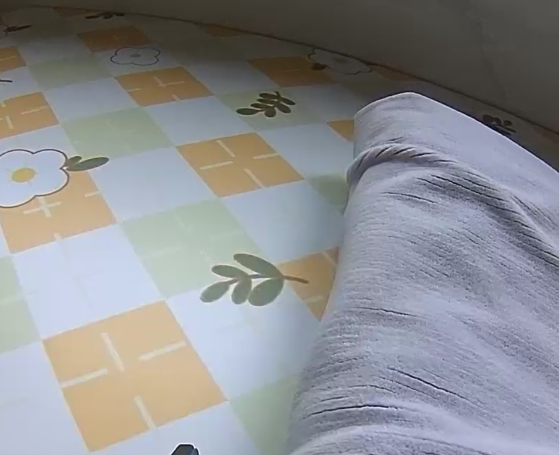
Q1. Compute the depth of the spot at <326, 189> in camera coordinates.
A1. 12.5 inches

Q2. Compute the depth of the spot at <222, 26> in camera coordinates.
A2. 19.2 inches

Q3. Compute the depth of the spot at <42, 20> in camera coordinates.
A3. 19.4 inches

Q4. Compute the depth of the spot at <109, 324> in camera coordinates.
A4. 8.7 inches

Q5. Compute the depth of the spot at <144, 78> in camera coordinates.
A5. 15.5 inches

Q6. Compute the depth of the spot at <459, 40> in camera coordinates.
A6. 17.4 inches

